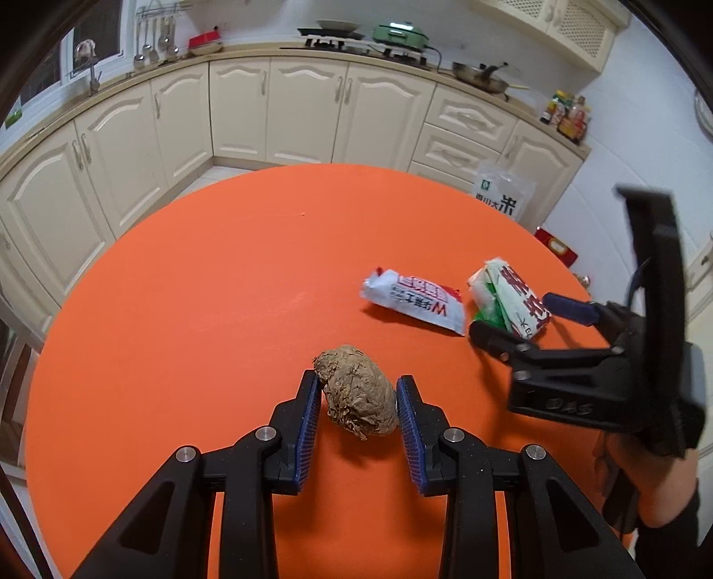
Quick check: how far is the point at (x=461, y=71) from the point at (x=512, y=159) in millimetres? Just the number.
586

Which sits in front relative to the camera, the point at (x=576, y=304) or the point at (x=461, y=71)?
point at (x=576, y=304)

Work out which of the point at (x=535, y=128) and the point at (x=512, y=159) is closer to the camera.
point at (x=535, y=128)

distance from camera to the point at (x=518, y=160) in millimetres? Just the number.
1185

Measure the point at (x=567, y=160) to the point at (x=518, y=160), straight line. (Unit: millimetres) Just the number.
295

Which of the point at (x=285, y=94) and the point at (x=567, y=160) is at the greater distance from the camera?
point at (x=285, y=94)

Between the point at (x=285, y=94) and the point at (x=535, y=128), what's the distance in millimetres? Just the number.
1351

